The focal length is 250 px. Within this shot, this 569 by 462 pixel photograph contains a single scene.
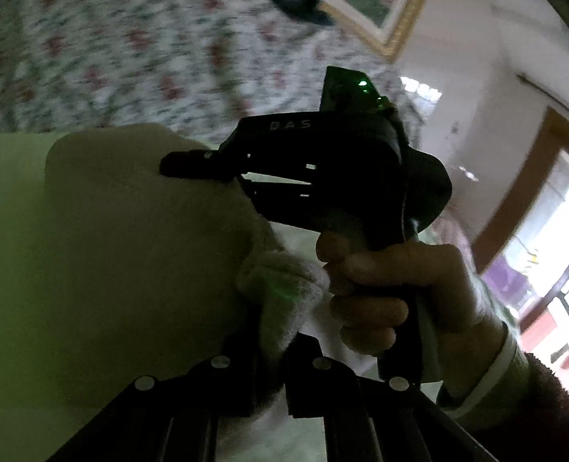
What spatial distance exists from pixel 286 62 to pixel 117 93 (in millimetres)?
319

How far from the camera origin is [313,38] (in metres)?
0.424

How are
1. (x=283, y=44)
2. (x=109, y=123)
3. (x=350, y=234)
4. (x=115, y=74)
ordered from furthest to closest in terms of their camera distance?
(x=283, y=44) → (x=109, y=123) → (x=115, y=74) → (x=350, y=234)

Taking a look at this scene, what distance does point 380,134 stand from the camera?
0.321ft

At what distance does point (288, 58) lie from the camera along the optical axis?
41.3 cm

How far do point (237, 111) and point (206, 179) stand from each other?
0.352 meters

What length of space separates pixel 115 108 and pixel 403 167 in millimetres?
442

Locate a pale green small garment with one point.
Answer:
(86, 261)

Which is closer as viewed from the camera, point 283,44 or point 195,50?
point 195,50

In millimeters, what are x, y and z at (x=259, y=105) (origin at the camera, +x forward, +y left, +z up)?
(438, 45, 244)

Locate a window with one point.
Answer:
(558, 261)

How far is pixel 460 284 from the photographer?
0.330 ft

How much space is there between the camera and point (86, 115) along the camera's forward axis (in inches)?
11.60

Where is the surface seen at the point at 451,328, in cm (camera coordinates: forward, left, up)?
(10.6, -9.2, -5.1)

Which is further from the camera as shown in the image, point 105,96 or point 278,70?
point 278,70

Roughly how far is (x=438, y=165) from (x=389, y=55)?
0.890 meters

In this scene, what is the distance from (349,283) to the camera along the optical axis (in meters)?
0.119

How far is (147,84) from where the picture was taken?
12.57 inches

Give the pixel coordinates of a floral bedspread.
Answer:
[135, 52]

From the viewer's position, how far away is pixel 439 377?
0.104 meters
